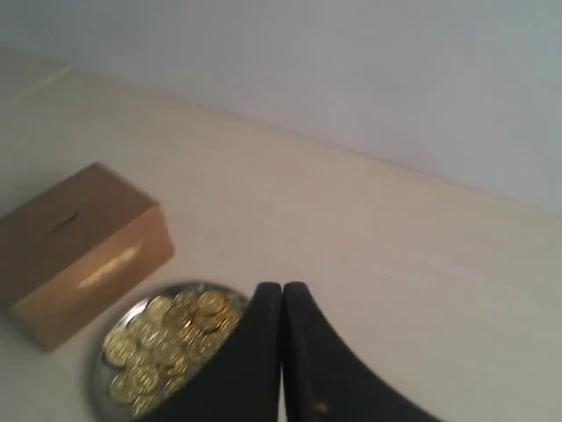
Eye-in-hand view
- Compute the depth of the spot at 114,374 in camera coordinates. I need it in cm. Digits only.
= 49.1
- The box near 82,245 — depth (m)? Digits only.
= 0.502
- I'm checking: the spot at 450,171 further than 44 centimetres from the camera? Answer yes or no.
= yes
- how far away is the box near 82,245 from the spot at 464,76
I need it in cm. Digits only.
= 50.3
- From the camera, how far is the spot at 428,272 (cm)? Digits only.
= 56.3
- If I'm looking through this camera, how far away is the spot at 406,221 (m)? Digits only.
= 0.627
